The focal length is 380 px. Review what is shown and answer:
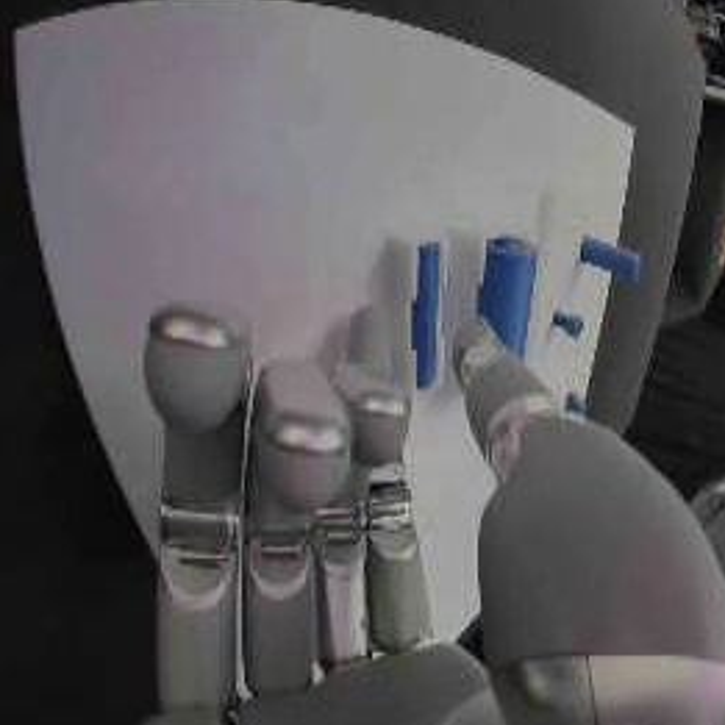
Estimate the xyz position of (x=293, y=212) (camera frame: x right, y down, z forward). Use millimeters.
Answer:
(-22, -38, 115)

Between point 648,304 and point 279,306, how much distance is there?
1.841 ft

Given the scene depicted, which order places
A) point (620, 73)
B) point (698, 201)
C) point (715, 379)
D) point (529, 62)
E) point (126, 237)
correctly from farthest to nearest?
point (715, 379), point (698, 201), point (620, 73), point (529, 62), point (126, 237)

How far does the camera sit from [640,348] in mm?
500

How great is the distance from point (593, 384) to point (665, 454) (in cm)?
122.0

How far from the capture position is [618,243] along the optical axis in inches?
11.49

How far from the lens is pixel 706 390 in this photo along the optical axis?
1426 millimetres

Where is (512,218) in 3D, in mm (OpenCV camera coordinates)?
(74, -61, 177)

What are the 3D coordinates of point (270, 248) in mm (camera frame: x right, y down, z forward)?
(-29, -29, 115)

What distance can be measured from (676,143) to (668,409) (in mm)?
1445

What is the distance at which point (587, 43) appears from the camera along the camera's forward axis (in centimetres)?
18.3

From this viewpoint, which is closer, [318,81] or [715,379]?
[318,81]

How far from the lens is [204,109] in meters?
0.091

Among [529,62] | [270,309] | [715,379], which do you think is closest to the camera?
[270,309]

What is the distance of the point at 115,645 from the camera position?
0.376ft

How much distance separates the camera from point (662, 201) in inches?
14.39

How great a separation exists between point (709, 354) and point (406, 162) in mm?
2651

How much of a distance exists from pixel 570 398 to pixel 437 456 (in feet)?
0.535

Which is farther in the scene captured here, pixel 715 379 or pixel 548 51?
pixel 715 379

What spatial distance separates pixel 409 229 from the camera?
0.144 metres

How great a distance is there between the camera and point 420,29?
0.393ft

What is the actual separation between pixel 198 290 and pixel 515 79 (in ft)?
0.503

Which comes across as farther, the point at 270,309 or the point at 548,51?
the point at 548,51
